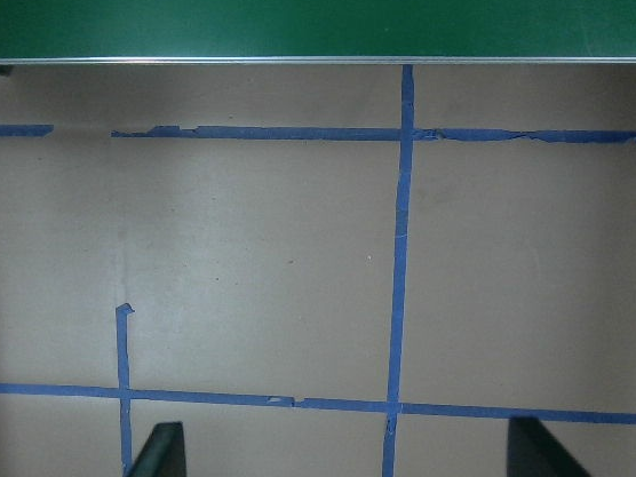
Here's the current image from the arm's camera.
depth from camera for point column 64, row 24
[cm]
37.1 cm

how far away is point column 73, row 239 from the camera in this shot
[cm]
47.0 cm

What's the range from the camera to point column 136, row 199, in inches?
18.2 in

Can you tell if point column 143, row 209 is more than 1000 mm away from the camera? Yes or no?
no

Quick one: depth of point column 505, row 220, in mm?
450 mm

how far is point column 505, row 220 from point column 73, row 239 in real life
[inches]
14.9 in

